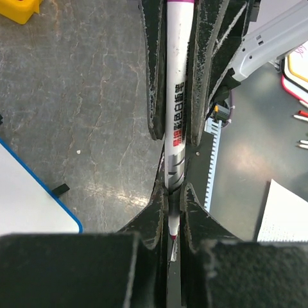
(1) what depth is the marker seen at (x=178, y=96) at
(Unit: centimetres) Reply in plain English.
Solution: Seen from the camera, the marker seen at (x=178, y=96) lies at a depth of 10.8 cm.
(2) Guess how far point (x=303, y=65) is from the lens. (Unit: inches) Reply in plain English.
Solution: Point (x=303, y=65) sits 30.3 in from the camera.
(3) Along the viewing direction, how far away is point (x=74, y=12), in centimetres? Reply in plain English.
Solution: Relative to the camera, point (x=74, y=12) sits at a depth of 54.1 cm.
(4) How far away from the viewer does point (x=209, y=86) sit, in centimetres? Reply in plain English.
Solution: The depth of point (x=209, y=86) is 13.3 cm.
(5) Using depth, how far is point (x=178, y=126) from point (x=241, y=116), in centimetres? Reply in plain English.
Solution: From point (x=178, y=126) to point (x=241, y=116) it is 56.6 cm.
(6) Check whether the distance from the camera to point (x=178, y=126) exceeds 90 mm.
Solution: yep
